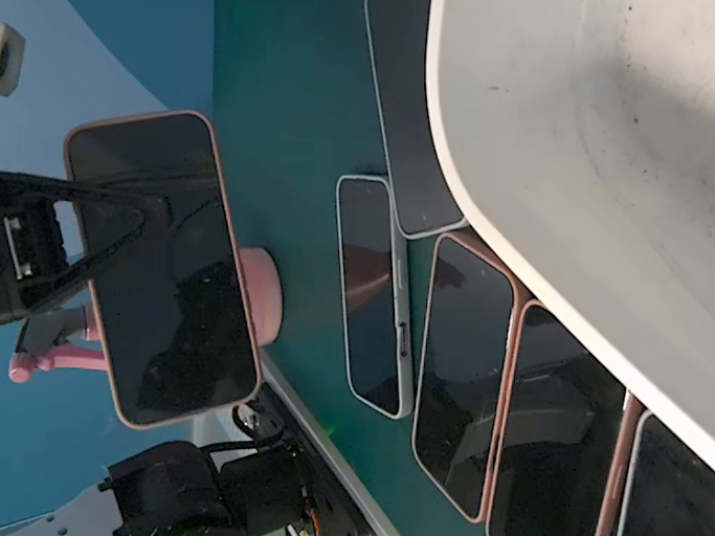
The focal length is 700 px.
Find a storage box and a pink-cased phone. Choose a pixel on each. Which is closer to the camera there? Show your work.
Storage box: at (488, 108), depth ~ 28.0 cm
Pink-cased phone: at (166, 265), depth ~ 35.0 cm
Compare the depths: 28.0 < 35.0
Answer: storage box
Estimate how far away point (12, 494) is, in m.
0.780
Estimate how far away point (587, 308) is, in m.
0.230
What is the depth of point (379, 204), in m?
0.463
